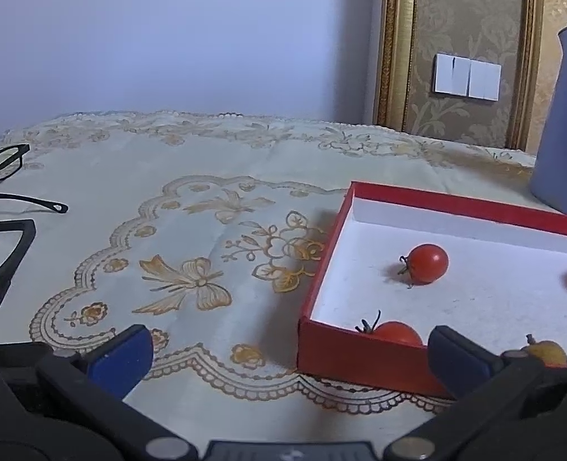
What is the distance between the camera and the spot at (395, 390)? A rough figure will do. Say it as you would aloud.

Seven inches

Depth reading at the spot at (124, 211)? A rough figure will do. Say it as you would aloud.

Fourteen inches

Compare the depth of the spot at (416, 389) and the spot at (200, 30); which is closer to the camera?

The spot at (416, 389)

